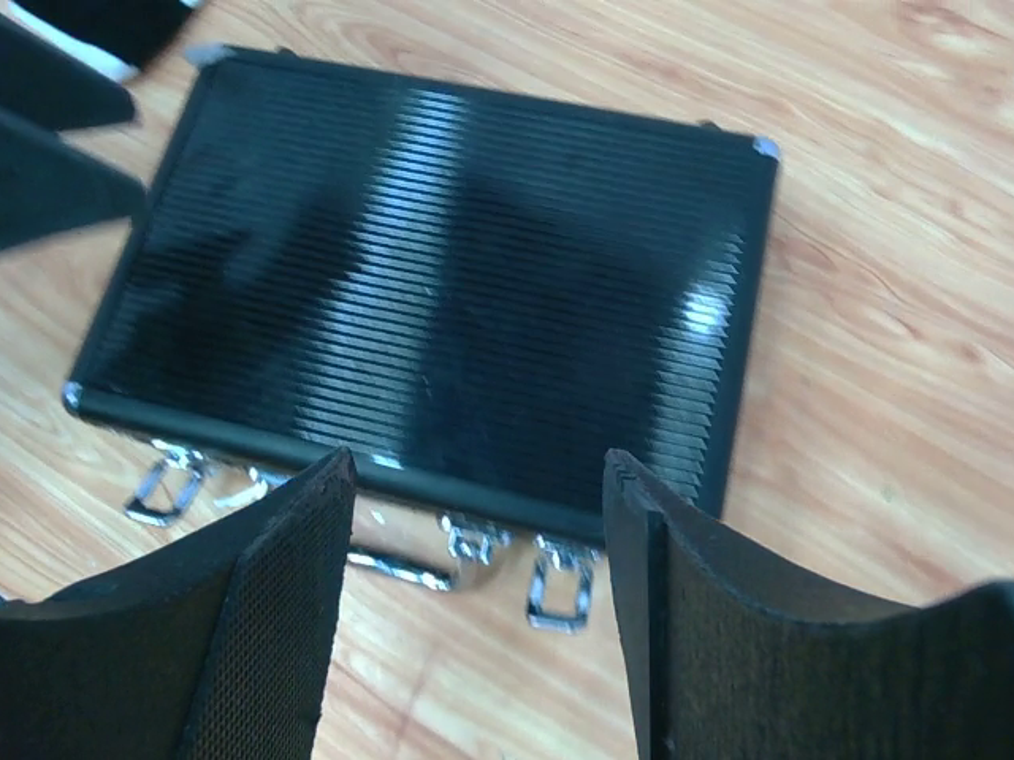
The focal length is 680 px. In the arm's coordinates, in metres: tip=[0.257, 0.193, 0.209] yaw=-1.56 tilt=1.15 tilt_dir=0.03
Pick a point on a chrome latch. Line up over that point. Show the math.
Chrome latch: at (563, 558)
Spot straight below the gripper: (512, 516)
Offset right in the picture ≈ 0.020 m
Offset up in the picture ≈ -0.015 m
Picture right, in the arm's axes = (cos(yaw), sin(yaw)) = (cos(-1.56), sin(-1.56)) = (0.011, -1.000)
Picture up, in the arm's axes = (-sin(yaw), cos(yaw)) = (1.000, 0.011)
Move = offset right · picture right + offset up · picture up = 0.020 · (0.011, -1.000) + (-0.015) · (1.000, 0.011) = (-0.015, -0.020) m
New position = tip + move = (0.257, 0.193) + (-0.015, -0.020) = (0.242, 0.173) m
Length of the move = √((-0.015)² + (-0.020)²) = 0.025 m
Lined up before moving (within 0.02 m)? 0.025 ≥ 0.02, so no
